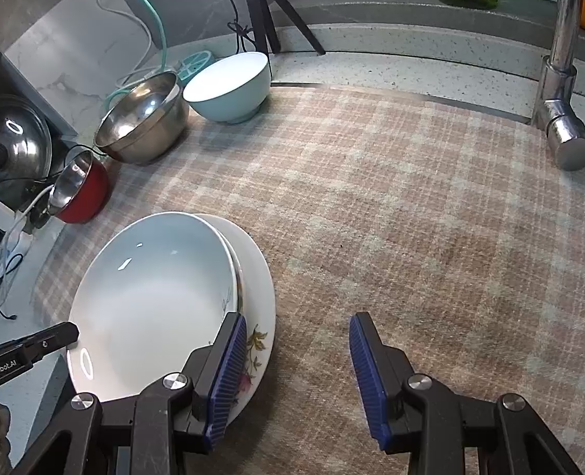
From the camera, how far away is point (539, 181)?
0.210 m

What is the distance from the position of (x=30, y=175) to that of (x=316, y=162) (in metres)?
0.725

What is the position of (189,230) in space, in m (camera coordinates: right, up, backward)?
(-0.082, 0.006, -0.248)

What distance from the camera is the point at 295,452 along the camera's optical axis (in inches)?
7.24

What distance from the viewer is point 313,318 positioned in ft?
0.746

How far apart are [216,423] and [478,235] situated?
0.714 feet

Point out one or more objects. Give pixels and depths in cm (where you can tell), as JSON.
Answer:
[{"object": "faucet", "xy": [565, 49]}, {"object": "flower-print plate", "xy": [255, 293], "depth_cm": 21.9}, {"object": "deep plate", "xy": [155, 293], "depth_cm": 25.6}, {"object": "plaid cloth", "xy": [450, 215], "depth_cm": 22.7}, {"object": "pot lid", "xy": [1, 152]}]

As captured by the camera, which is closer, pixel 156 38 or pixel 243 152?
pixel 243 152

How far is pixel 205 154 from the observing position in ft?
1.185

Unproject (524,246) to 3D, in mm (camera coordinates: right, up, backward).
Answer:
(172, -7, -194)

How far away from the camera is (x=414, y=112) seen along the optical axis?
292 mm

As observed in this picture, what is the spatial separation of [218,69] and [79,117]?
43.0cm

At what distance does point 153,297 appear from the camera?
25.4 cm

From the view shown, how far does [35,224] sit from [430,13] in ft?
2.698

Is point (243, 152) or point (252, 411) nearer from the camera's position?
point (252, 411)

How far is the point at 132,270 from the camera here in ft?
0.879

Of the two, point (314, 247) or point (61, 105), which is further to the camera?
point (61, 105)

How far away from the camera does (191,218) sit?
0.243m
